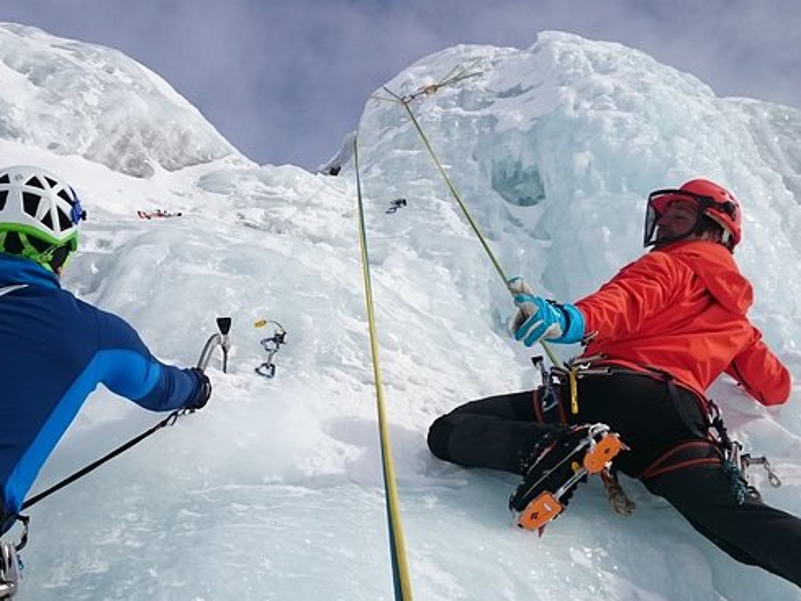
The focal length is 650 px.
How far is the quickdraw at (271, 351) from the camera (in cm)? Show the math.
Edge pixels: (269, 319), (270, 378)
True span ≈ 32.7 cm
Span in pixels = √((270 - 269)² + (378 - 319)²) = 59 px
Depth = focal length · true span / span in pixels = 650 · 32.7 / 59 = 360.3 cm
